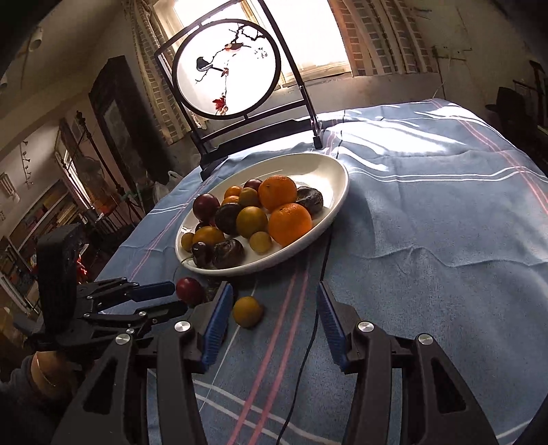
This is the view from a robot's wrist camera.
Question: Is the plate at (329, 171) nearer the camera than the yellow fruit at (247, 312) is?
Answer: nope

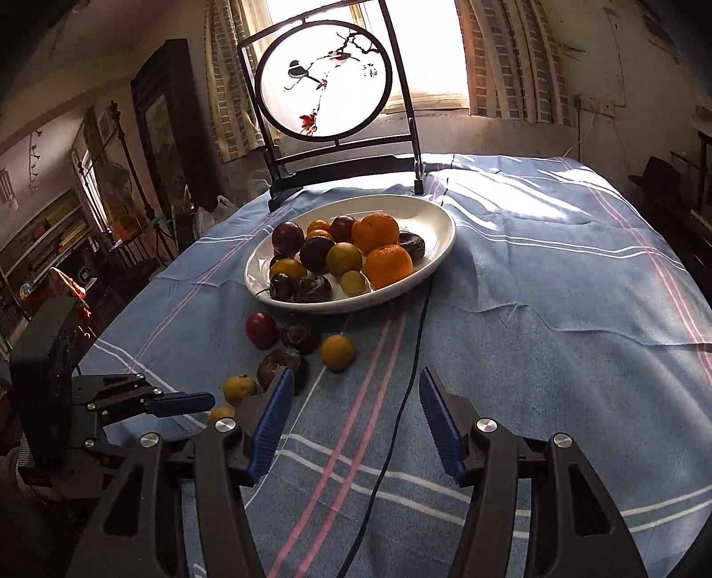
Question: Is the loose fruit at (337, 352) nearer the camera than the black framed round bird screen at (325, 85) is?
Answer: yep

